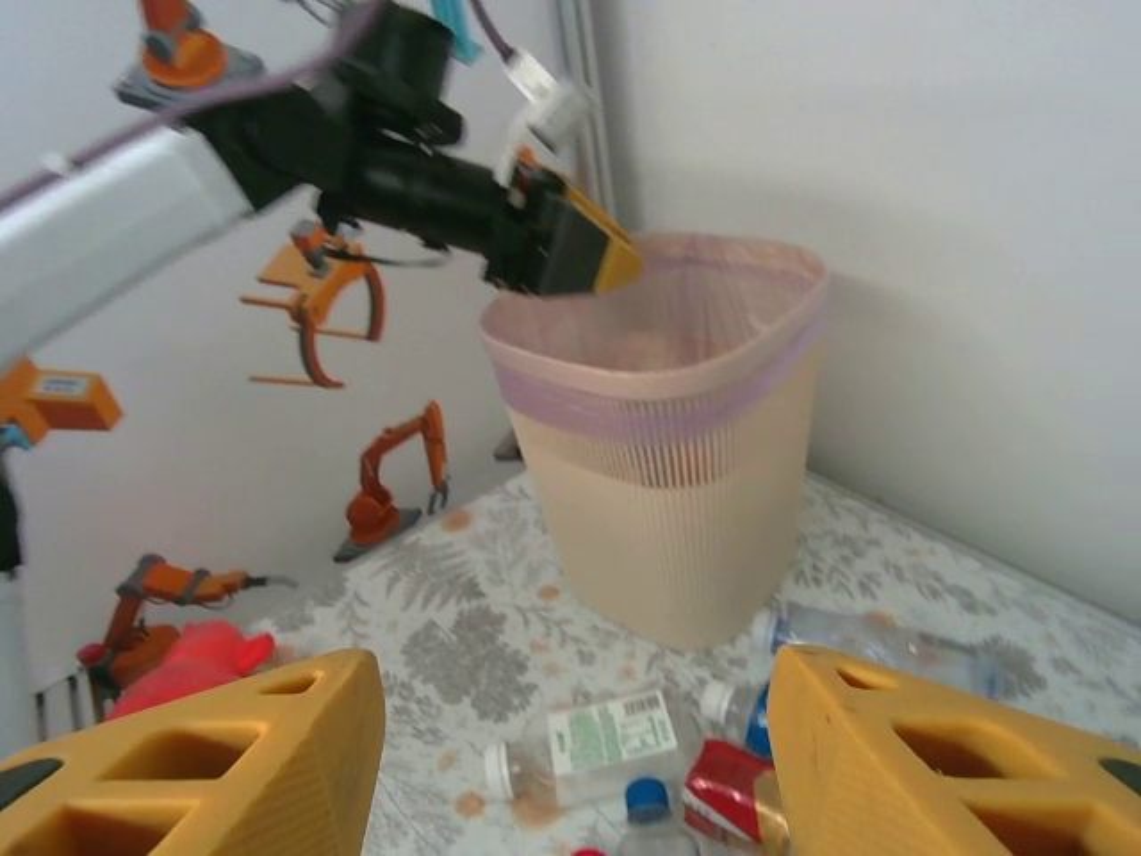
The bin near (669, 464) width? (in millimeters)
254 millimeters
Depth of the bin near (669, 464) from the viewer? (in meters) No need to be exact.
0.51 meters
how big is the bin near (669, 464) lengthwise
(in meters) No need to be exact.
0.37 meters
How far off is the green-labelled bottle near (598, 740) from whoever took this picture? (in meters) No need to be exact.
0.53 meters
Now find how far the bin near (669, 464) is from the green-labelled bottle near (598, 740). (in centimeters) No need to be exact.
22 centimeters
